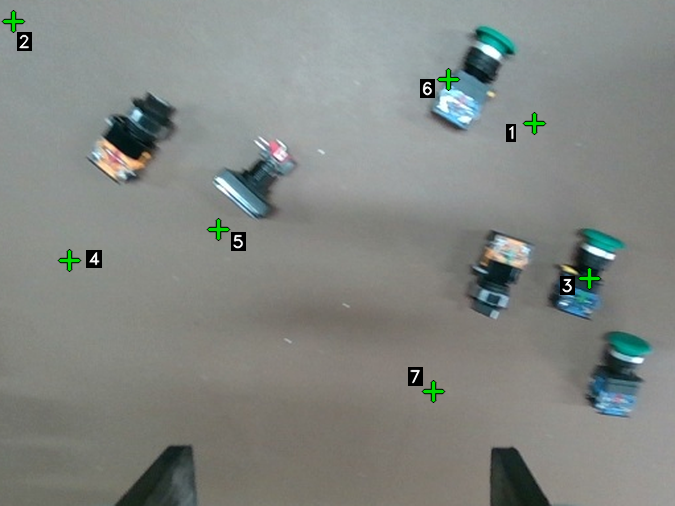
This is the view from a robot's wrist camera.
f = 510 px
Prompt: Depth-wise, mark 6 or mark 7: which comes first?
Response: mark 6

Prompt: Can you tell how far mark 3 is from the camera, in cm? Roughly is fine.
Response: 45

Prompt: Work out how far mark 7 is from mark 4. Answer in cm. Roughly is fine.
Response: 37

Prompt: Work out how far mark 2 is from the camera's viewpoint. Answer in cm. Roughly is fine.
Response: 44

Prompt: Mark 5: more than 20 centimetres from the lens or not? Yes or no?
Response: Yes.

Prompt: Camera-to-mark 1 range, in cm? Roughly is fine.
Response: 44

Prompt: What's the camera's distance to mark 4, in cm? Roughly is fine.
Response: 49

